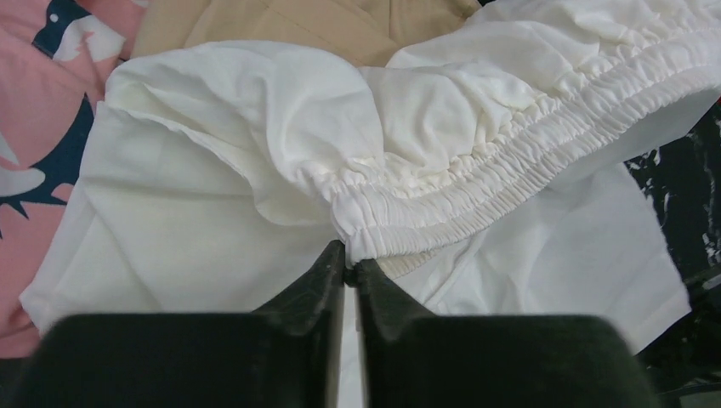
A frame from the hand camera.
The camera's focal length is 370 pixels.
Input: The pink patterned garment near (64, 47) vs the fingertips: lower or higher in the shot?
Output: Higher.
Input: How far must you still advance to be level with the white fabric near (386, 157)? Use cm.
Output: Roughly 4.8 cm.
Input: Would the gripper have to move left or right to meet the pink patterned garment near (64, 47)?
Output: Left.
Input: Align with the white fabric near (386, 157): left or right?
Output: Right.
